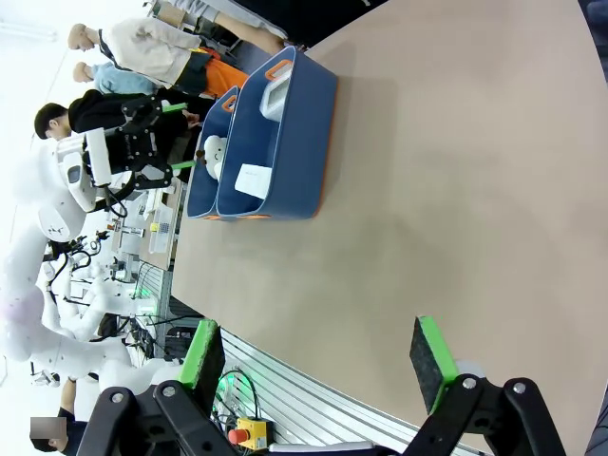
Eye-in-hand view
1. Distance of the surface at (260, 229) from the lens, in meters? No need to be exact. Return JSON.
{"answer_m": 0.67}
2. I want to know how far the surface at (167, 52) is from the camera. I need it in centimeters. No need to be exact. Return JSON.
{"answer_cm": 148}
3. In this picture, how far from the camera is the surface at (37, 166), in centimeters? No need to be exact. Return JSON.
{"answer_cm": 41}
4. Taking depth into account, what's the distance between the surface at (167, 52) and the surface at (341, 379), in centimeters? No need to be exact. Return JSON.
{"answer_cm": 171}
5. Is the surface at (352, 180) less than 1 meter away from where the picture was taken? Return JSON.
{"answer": true}
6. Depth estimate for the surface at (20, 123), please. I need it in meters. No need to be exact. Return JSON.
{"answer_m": 3.31}
